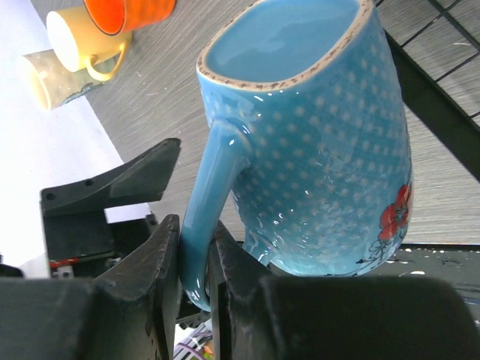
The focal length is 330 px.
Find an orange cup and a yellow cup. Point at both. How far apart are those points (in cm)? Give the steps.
Orange cup: pixel (114, 16), depth ≈ 39.8 cm
Yellow cup: pixel (83, 46), depth ≈ 44.3 cm
Offset in the image plane ≈ 5.7 cm
Depth offset = 44.3 - 39.8 = 4.5 cm
Total distance = √(offset in the image plane² + depth offset²) = √(5.7² + 4.5²) = 7.3 cm
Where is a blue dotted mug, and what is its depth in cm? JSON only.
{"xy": [308, 153], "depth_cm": 10.2}
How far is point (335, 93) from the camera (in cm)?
8.9
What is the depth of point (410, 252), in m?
0.34
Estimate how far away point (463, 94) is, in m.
0.25
